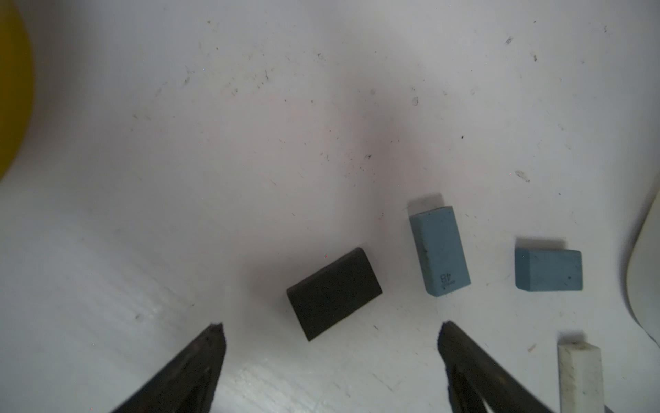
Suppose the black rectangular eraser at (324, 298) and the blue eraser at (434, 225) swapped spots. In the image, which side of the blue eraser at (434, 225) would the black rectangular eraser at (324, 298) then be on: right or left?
Right.
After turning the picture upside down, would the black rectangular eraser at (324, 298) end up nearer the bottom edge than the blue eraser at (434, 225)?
No.
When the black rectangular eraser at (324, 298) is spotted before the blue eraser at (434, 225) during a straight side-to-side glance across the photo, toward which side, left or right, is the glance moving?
Right.
